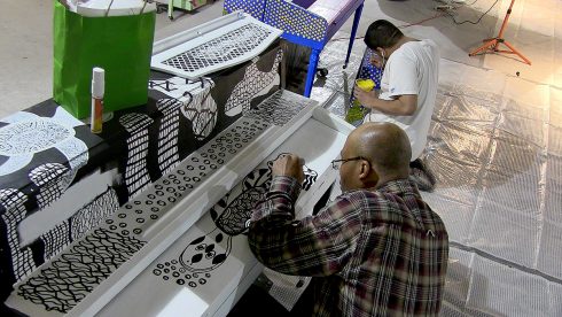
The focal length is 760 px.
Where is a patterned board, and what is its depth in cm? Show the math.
Pixel: (217, 48)
Opposite edges: (154, 68), (281, 31)
Size in the image = sqrt((281 - 154)**2 + (68 - 31)**2) = 132 px
True size ~ 48.4 cm
Distance from the camera = focal length * true size / size in the image = 760 * 48.4 / 132 = 278.7 cm
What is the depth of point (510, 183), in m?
4.163
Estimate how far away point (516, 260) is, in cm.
356.2
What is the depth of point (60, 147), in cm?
215.7
